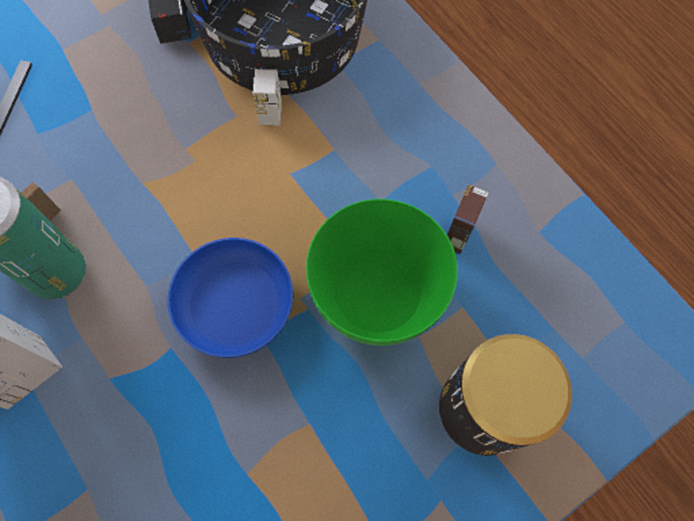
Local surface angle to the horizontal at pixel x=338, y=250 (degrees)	58 degrees
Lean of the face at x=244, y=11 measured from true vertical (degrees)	90 degrees
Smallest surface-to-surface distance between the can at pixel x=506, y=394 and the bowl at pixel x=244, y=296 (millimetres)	139 mm
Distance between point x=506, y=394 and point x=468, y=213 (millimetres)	160 mm
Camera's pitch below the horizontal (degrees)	69 degrees
